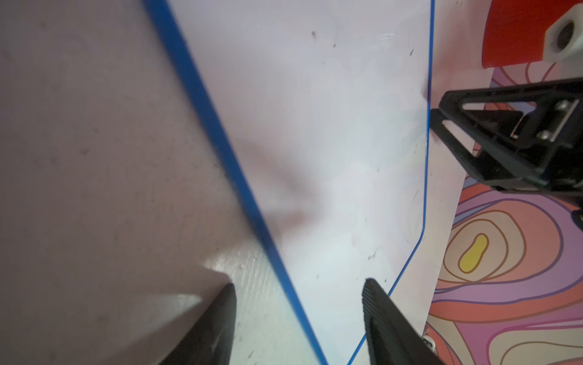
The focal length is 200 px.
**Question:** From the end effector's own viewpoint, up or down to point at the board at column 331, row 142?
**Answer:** up

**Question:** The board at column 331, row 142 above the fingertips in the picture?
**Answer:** Yes

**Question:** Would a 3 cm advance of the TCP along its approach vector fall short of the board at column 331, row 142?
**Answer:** Yes

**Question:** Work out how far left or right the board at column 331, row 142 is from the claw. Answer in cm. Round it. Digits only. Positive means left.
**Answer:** -2

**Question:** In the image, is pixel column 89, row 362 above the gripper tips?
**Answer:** No

